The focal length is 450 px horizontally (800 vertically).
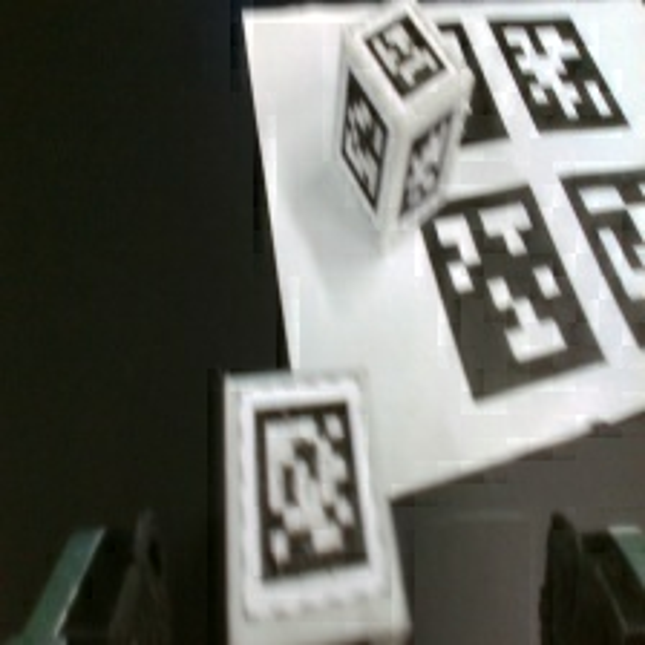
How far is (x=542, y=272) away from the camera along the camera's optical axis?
15.7 cm

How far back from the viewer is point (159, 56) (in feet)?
0.582

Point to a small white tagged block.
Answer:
(404,110)

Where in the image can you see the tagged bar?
(306, 496)

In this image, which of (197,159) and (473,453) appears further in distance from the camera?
(197,159)

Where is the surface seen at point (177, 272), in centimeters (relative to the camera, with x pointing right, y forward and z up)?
(-4.6, 13.9, 0.8)

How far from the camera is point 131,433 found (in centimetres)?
11.8

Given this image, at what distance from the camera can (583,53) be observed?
0.703ft

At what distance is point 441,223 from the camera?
161 millimetres

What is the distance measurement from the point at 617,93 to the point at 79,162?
0.222 m

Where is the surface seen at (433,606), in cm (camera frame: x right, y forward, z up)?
(2.6, 11.0, -3.9)

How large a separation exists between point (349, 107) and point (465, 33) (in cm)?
8.7

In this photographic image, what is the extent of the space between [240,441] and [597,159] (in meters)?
0.167

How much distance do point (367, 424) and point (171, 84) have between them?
12.0 centimetres

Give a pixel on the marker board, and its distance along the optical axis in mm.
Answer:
(361, 318), 141 mm

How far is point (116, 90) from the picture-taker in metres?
0.167

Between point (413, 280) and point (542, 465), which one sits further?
point (413, 280)

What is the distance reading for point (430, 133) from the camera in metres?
0.141

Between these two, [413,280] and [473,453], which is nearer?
[473,453]

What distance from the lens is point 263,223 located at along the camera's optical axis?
0.495 feet
